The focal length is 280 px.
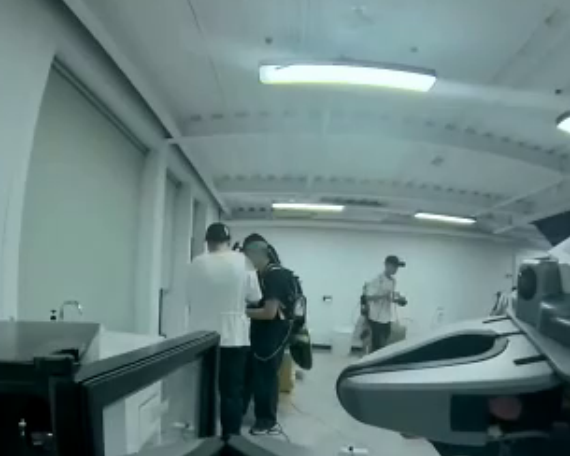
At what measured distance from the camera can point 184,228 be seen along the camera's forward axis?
3793 millimetres

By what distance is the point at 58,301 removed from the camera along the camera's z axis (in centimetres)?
141.4

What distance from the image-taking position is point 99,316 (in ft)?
6.195

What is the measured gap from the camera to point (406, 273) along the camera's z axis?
15.695ft

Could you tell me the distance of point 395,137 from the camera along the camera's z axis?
3.041 m

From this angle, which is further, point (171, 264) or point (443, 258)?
point (443, 258)

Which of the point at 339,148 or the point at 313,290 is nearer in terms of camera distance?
the point at 339,148

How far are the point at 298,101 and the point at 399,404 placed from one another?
302.6cm

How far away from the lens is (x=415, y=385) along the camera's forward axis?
4.07 inches

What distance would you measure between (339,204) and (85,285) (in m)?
3.945

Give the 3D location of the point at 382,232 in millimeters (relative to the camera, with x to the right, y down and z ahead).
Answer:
(1656, 44, 4968)

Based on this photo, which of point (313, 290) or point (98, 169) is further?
point (313, 290)

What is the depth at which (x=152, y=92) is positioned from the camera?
2.276m

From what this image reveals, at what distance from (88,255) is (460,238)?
5625 millimetres

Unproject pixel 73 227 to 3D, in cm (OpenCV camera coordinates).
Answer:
(-144.8, -8.0, 165.4)

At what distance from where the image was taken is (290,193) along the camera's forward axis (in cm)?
457.6

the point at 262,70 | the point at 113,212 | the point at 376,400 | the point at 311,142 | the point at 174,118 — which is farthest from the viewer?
the point at 311,142

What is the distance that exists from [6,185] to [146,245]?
1824mm

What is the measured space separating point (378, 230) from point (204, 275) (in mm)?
3813

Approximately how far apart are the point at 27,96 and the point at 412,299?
530.2 centimetres

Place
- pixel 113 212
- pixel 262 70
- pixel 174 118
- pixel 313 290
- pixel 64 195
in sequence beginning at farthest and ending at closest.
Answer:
pixel 313 290
pixel 174 118
pixel 113 212
pixel 262 70
pixel 64 195

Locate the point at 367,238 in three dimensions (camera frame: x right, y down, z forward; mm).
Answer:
(1391, 146, 4931)

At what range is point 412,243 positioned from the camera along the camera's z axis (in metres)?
4.938
